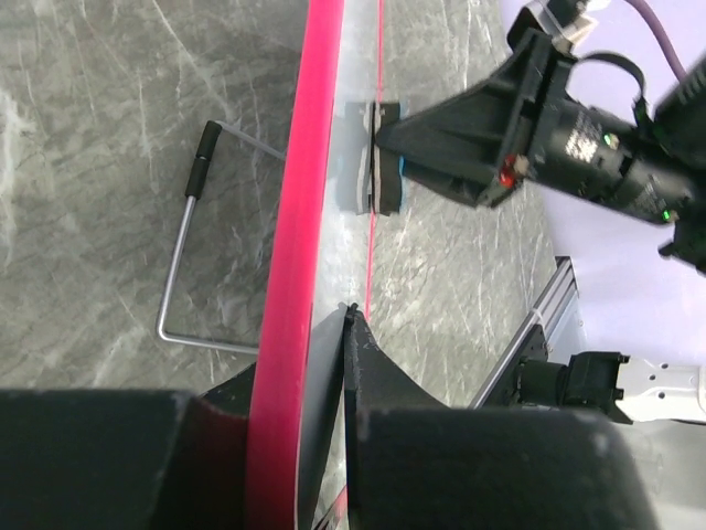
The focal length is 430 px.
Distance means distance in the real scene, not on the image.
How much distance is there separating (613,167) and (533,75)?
7.6cm

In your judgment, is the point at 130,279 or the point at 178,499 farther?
the point at 130,279

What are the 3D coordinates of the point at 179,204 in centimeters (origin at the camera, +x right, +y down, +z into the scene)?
(-11.3, -4.1, 28.4)

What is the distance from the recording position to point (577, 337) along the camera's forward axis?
0.822 meters

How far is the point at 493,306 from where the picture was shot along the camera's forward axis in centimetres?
59.2

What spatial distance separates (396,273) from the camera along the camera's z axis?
1.453 ft

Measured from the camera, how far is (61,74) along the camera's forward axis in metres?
0.237

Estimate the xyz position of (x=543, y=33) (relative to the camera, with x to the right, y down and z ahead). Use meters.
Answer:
(0.119, -0.145, 0.265)

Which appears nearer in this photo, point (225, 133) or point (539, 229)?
point (225, 133)

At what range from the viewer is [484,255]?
1.888 ft

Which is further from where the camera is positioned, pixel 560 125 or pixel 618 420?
pixel 618 420

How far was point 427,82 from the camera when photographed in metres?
0.485

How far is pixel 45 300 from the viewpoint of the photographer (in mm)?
231

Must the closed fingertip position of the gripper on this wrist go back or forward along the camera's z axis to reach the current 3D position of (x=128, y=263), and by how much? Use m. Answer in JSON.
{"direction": "forward", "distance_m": 0.111}

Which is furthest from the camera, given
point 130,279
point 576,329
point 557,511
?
point 576,329

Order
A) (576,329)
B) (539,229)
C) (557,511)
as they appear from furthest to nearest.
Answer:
(576,329) > (539,229) > (557,511)

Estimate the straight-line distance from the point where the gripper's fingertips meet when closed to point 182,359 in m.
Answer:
0.176

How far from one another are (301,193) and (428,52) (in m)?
0.488

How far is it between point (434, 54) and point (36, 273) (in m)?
0.452

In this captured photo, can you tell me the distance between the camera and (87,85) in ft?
0.806

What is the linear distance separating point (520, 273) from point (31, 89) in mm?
612

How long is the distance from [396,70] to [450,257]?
8.55 inches

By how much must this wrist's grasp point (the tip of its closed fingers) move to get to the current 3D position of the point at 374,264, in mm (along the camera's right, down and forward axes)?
(28, -21, 269)

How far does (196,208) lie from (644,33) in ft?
2.101

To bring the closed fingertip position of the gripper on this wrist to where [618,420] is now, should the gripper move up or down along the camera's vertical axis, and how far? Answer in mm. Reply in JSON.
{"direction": "down", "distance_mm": 164}

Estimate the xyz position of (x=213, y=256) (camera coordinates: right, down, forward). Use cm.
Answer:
(-9.6, -0.8, 30.0)

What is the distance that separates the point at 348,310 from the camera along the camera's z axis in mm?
144
